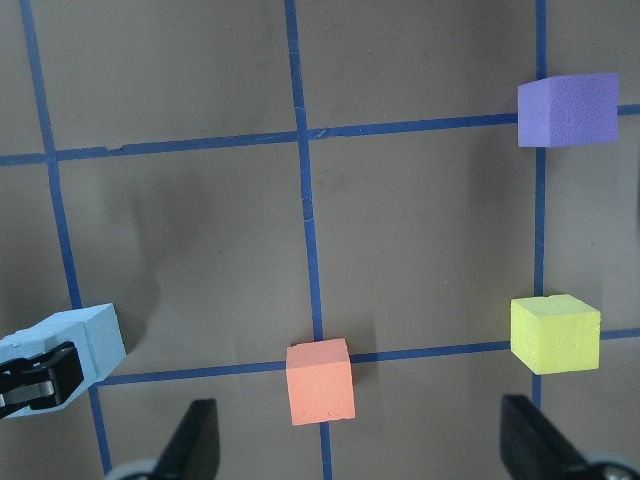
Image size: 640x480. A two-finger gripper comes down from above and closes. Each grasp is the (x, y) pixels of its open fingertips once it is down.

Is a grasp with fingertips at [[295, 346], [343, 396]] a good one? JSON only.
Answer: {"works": false, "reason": "finger_hits_object"}

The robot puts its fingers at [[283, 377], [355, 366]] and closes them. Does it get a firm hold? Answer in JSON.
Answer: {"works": true}

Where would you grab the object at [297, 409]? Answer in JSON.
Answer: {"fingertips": [[280, 383], [360, 373]]}

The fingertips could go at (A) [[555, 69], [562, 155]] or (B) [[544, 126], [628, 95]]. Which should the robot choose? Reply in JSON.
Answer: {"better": "A", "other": "finger_hits_object"}

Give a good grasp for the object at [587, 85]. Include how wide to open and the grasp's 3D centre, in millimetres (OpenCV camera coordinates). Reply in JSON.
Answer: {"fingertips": [[555, 160], [572, 62]], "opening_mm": 88, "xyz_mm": [219, -115, 424]}

